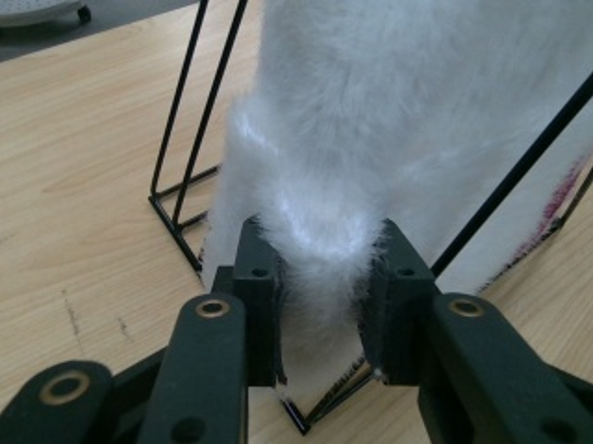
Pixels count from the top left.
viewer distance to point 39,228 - 23.3 centimeters.
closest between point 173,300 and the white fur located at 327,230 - The white fur located at 327,230.
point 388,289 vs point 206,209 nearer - Point 388,289.
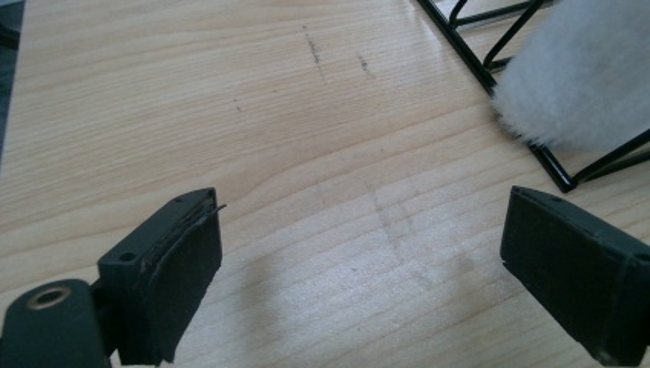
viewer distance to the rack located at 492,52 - 15.4 centimeters.
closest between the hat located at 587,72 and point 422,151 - The hat located at 587,72.
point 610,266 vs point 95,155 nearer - Point 610,266.
